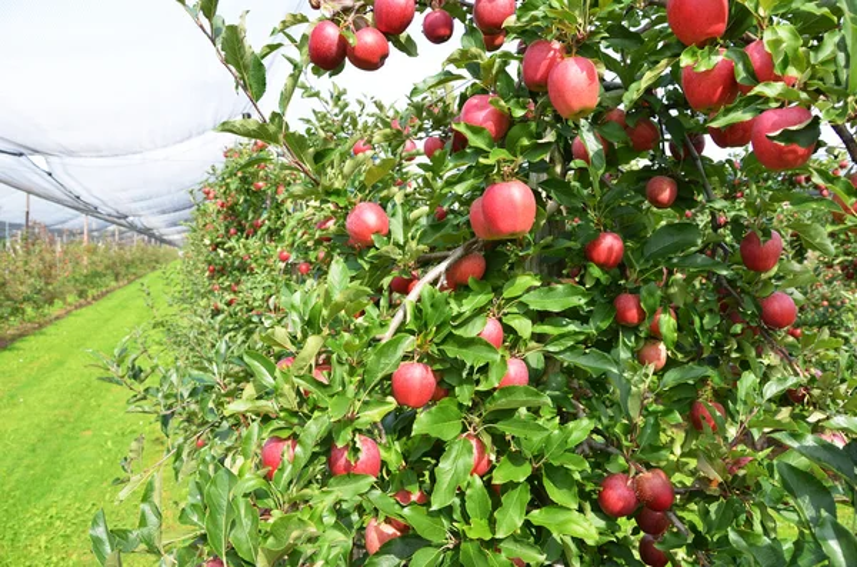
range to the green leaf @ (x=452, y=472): 103.0 cm.
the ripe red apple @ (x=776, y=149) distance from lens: 87.5 cm.
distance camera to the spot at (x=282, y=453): 102.5 cm.
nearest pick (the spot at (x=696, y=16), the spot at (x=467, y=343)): The spot at (x=696, y=16).
